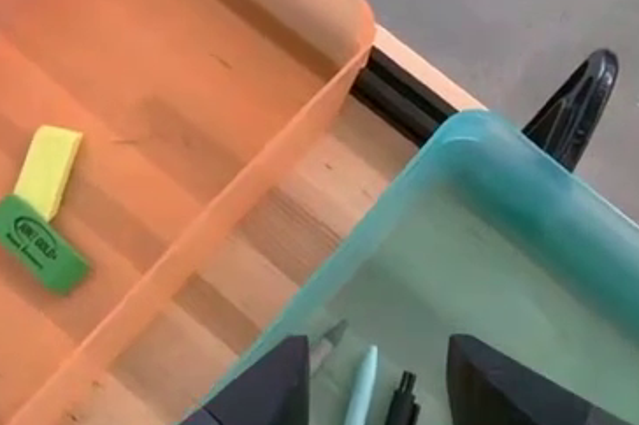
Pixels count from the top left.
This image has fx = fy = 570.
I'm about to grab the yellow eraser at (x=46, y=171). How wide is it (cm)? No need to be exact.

about 2 cm

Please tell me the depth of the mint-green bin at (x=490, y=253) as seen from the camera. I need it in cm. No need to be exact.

about 29 cm

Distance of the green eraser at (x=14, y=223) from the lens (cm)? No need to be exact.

about 26 cm

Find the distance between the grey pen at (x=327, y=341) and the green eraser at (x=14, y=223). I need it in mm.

about 154 mm

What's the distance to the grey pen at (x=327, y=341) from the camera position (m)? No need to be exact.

about 0.27 m

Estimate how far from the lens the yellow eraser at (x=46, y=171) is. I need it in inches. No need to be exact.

about 11 in

